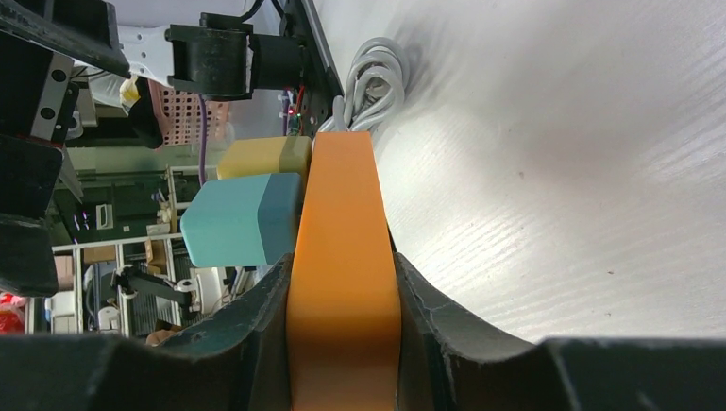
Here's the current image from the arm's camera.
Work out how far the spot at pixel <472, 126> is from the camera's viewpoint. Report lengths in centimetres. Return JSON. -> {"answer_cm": 26.9}
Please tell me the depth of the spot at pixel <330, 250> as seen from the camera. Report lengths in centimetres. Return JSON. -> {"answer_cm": 12.7}
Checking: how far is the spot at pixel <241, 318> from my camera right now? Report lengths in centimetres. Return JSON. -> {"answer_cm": 8.5}
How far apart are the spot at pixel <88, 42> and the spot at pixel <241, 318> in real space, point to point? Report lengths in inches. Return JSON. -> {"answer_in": 4.8}
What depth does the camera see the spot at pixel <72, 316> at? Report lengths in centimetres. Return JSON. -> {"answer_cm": 307.4}
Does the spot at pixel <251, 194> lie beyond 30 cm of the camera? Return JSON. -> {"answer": false}
